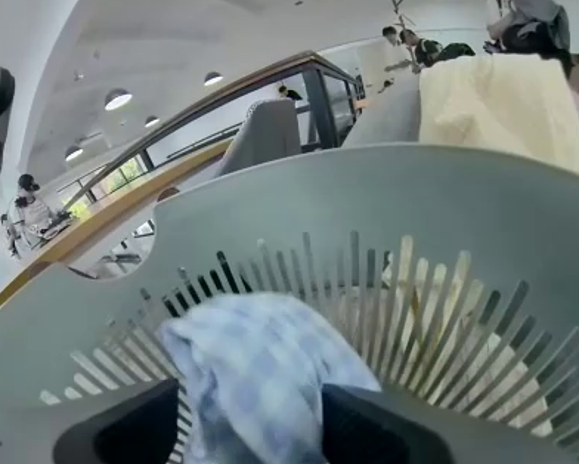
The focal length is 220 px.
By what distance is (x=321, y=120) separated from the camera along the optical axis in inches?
39.43

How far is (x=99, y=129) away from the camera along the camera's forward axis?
4360 millimetres

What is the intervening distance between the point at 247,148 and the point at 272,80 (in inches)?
27.13

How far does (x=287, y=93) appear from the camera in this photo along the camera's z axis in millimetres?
5748

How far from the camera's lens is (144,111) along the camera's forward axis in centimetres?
519.6

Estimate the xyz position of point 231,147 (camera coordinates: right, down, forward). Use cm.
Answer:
(-11.9, -18.4, 46.4)

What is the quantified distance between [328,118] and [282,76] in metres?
0.272

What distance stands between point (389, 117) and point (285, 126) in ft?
1.427

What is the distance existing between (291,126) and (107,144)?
6.607m

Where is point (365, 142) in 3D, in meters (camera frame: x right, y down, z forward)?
(0.084, -0.099, 0.244)

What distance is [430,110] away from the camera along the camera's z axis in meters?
0.188

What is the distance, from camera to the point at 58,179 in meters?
3.984

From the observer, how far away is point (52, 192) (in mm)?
4027

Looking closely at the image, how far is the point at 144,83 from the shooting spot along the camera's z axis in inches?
170.17
